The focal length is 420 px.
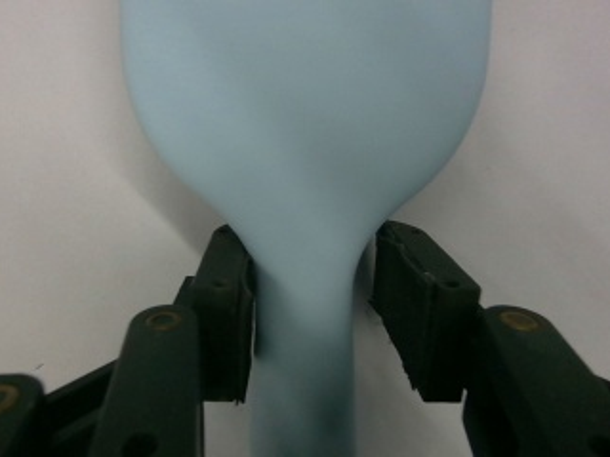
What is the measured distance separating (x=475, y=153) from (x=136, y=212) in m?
0.095

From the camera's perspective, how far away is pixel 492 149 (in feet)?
0.390

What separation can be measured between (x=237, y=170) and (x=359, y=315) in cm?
6.3

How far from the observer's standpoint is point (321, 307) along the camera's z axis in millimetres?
76

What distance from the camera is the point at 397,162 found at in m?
0.072

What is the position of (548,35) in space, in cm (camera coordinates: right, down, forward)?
(6.8, -5.4, 12.0)

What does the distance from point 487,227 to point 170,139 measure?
0.090 m

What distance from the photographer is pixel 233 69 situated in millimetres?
67

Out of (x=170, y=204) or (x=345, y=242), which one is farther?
(x=170, y=204)

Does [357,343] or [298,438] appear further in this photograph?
[357,343]

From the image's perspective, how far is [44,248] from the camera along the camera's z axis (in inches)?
4.24

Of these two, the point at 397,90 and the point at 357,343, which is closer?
the point at 397,90

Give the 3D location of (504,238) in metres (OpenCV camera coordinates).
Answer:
(0.056, 0.003, 0.120)

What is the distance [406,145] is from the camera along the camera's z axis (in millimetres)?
72

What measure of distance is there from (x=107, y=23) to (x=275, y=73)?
0.233 ft

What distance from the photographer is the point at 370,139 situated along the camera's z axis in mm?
70

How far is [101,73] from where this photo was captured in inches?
4.28
